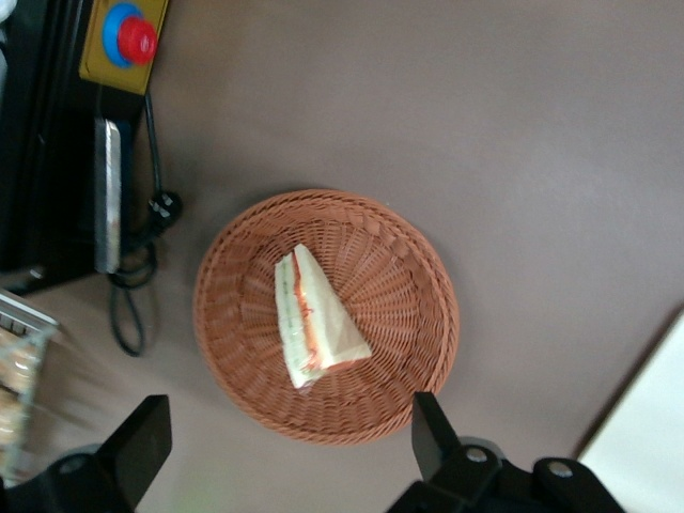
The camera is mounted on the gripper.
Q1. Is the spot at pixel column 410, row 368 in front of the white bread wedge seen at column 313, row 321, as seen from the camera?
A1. No

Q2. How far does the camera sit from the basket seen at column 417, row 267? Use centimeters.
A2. 44.4 cm

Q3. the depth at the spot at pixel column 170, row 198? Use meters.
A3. 0.478 m

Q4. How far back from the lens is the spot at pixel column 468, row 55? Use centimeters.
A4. 41.8 cm

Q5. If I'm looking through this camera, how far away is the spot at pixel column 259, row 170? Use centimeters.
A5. 47.7 cm

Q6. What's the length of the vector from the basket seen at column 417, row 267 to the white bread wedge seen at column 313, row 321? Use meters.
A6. 0.125 m

